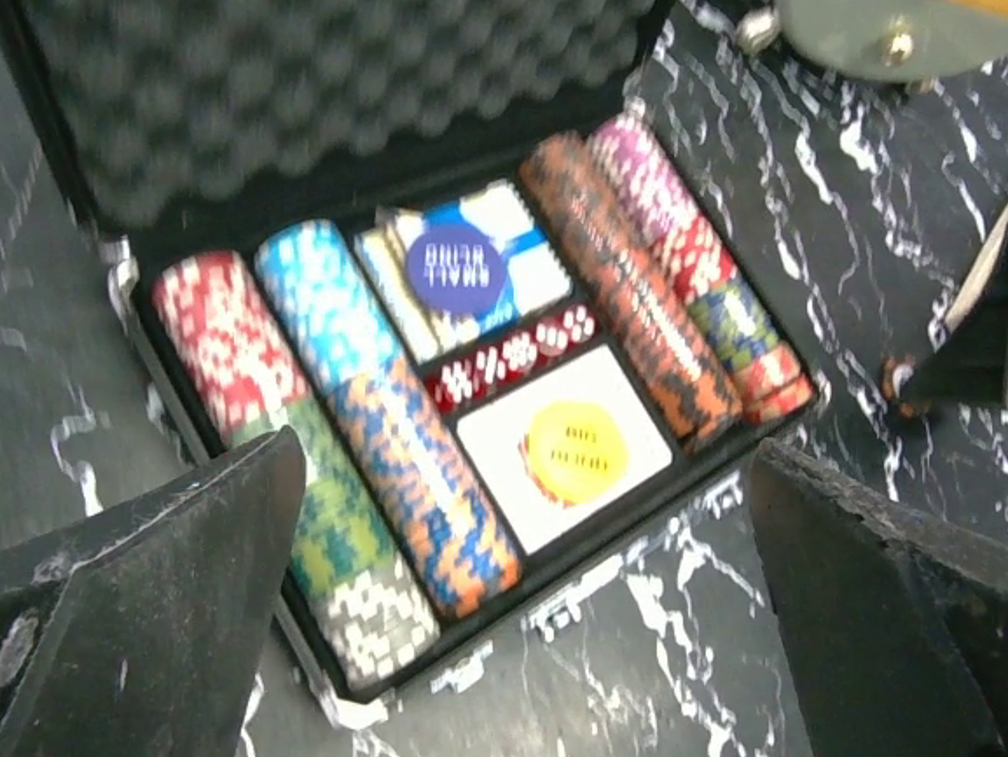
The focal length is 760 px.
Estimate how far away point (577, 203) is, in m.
0.383
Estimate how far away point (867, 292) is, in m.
0.501
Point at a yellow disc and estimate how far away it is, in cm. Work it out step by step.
Location: (573, 443)
Edge pixels: (551, 404), (598, 498)
Apparent size = √((598 − 551)² + (498 − 404)²) = 105 px
True size ≈ 4.8 cm
Distance from the camera = focal length × true size ÷ apparent size = 760 × 4.8 ÷ 105 = 34.7 cm
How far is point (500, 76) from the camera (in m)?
0.372
